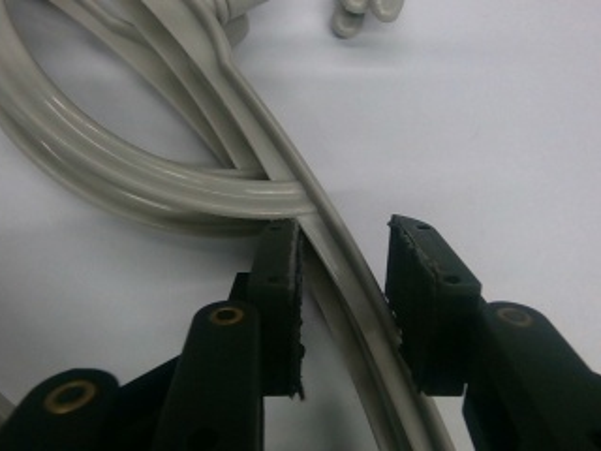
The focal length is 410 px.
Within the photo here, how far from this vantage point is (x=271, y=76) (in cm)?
15.1

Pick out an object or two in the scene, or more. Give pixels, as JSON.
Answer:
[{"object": "grey plastic clothes hangers", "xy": [196, 179]}]

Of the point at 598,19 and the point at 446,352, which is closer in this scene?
the point at 446,352

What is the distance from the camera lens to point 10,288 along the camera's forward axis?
11.3cm

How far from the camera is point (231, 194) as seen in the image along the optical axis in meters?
0.102

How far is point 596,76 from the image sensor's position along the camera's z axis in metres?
0.188

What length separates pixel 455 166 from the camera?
0.159m

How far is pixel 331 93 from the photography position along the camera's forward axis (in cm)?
15.4

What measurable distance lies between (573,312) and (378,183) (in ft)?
0.306

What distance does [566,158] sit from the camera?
6.80 inches

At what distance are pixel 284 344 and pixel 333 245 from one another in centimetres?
3.7

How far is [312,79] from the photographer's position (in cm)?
15.4

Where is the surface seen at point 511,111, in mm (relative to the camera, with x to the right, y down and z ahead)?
(91, -49, 172)

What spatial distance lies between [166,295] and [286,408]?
54 mm

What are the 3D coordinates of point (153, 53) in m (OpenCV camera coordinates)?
(-0.041, -0.047, 0.113)

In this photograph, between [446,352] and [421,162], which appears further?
[421,162]

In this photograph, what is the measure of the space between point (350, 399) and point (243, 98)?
0.312 feet

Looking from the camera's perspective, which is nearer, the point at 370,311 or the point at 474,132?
the point at 370,311
